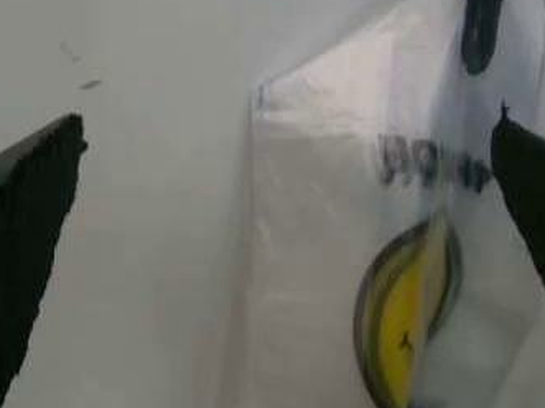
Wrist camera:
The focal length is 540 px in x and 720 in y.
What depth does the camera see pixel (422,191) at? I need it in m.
about 0.348 m

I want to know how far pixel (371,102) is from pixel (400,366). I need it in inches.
about 4.9 in

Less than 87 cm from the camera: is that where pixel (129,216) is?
yep

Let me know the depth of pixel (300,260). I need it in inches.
about 14.1 in

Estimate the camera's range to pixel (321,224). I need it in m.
about 0.354 m

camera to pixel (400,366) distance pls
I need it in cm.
about 34.8 cm

